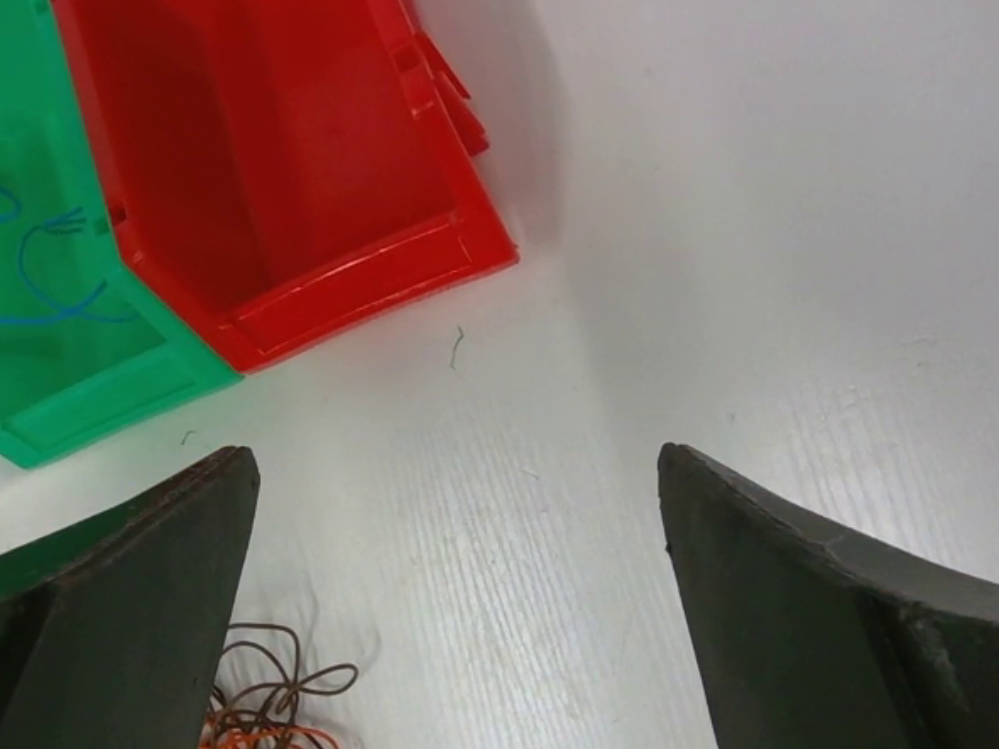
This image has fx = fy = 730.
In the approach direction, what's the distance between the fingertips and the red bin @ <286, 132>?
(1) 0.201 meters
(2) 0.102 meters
1
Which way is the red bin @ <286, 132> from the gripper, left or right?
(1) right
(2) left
2
